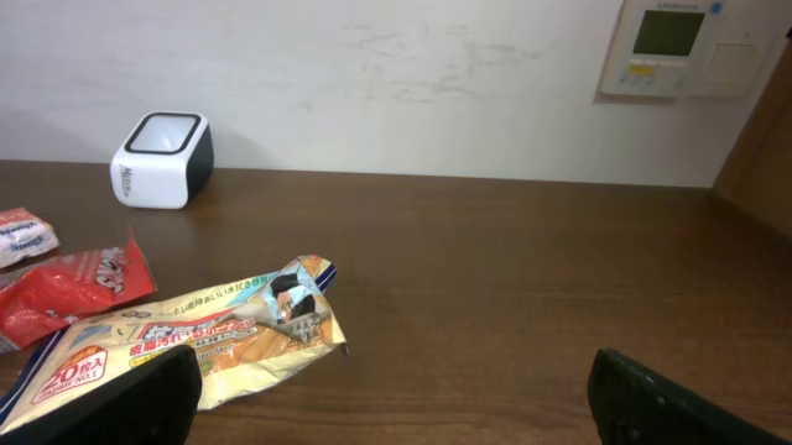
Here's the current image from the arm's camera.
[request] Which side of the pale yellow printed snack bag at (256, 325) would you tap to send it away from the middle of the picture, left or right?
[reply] right
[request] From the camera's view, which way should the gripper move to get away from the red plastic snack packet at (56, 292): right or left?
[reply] right
